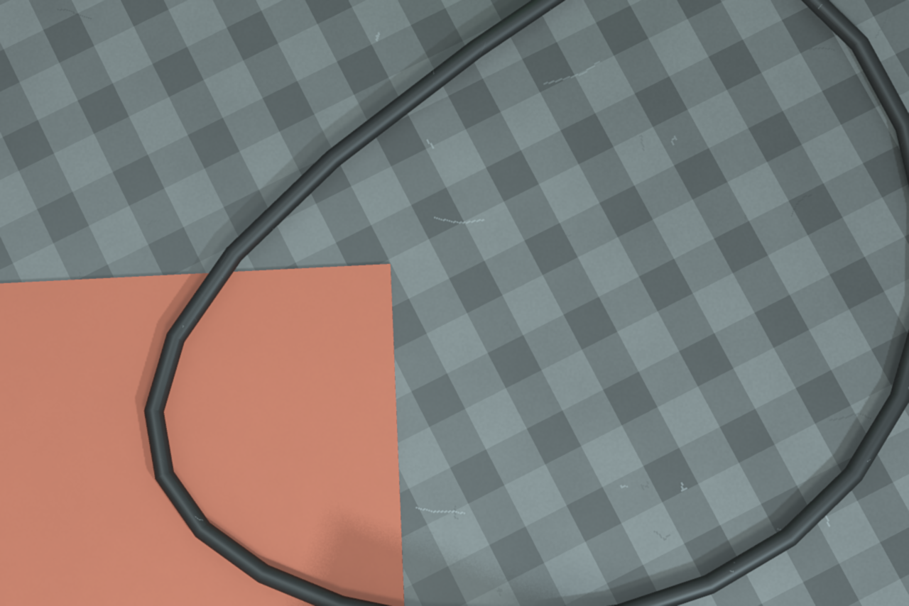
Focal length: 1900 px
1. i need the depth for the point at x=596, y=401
About 46 cm
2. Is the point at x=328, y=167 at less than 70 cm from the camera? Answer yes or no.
Yes
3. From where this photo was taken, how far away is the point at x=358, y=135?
About 47 cm
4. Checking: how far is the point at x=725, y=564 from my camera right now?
About 45 cm
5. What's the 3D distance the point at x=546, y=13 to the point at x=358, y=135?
About 6 cm
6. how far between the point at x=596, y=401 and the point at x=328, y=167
About 9 cm
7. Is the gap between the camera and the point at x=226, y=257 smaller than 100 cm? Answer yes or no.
Yes
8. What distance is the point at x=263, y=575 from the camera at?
About 45 cm
